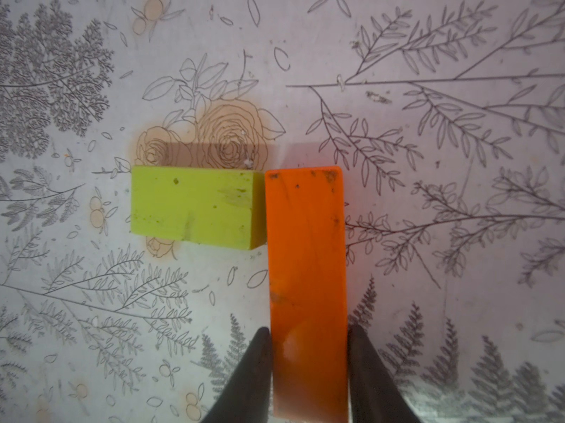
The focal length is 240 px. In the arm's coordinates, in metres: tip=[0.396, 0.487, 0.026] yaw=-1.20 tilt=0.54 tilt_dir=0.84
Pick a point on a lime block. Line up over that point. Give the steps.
Lime block: pixel (194, 206)
Going straight down, the gripper lands at: (310, 342)
Error right in the image: about -0.048 m
Error up in the image: about 0.050 m
Image right, in the arm's axes = (cos(yaw), sin(yaw)) = (cos(-1.20), sin(-1.20)) = (0.362, -0.932)
Image up, in the arm's axes = (-sin(yaw), cos(yaw)) = (0.932, 0.362)
Move = error right * image right + error up * image up = -0.048 * (0.362, -0.932) + 0.050 * (0.932, 0.362) = (0.029, 0.063) m
Target = tip + move = (0.396, 0.487) + (0.029, 0.063) = (0.425, 0.550) m
Distance to move = sqrt(0.029^2 + 0.063^2) = 0.069 m
Lined up to begin with (within 0.02 m)? 0.069 >= 0.02, so no
